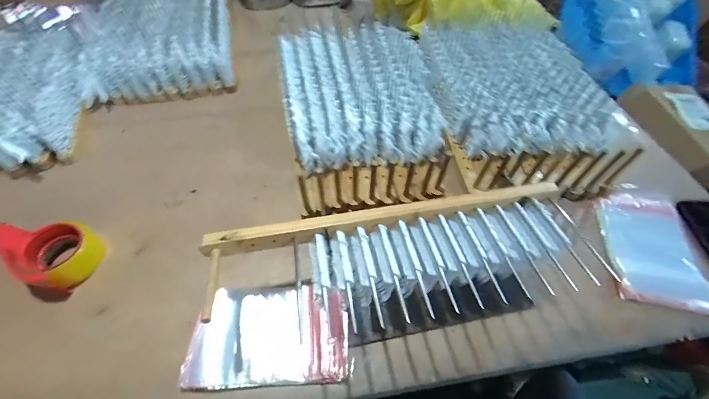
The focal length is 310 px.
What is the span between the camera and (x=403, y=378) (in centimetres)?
42.2

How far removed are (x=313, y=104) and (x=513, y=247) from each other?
0.429m

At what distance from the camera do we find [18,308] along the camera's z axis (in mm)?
479

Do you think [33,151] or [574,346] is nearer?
[574,346]

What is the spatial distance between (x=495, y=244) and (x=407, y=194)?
0.199 metres

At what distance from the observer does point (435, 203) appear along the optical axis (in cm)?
42.7

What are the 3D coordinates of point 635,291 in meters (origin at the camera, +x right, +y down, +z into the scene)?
(0.440, 0.144, 0.481)

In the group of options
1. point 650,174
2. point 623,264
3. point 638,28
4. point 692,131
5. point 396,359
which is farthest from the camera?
point 638,28

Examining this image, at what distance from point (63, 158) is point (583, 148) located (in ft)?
3.461

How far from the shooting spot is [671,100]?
29.01 inches

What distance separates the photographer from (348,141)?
0.578 meters

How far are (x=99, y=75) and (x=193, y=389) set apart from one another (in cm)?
70.6

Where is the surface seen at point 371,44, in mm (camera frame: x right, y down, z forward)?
(40, -356, 706)

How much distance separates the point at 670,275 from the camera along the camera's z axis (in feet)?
1.652

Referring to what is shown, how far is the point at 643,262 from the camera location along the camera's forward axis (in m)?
0.517

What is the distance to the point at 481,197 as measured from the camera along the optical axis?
1.433ft

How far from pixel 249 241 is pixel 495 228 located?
32.8cm

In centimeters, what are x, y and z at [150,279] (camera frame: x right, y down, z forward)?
(-33.7, 13.1, 50.7)

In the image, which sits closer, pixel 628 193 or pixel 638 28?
pixel 628 193

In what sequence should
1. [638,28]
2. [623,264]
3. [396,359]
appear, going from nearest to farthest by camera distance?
1. [396,359]
2. [623,264]
3. [638,28]

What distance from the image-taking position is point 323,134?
0.571 metres

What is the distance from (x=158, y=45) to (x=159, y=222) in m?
0.425

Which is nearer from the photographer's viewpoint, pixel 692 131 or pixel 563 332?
pixel 563 332
